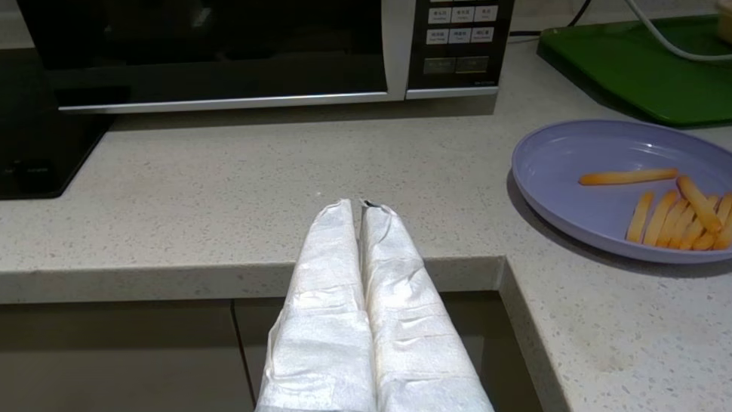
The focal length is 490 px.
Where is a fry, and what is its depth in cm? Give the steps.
Pixel: (607, 178)
Edges: (579, 180), (676, 174)
Size in the image = sqrt((676 - 579)^2 + (180 - 174)^2) = 97 px
Real size: about 9.1 cm
Distance from the camera = focal length * real size / size in the image = 490 * 9.1 / 97 = 46.0 cm
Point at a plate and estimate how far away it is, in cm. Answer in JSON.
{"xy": [576, 147], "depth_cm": 46.3}
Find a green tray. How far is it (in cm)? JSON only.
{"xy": [664, 89], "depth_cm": 56.1}
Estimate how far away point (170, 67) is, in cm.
50.4
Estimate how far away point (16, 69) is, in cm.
73.2
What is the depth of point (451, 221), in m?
0.411
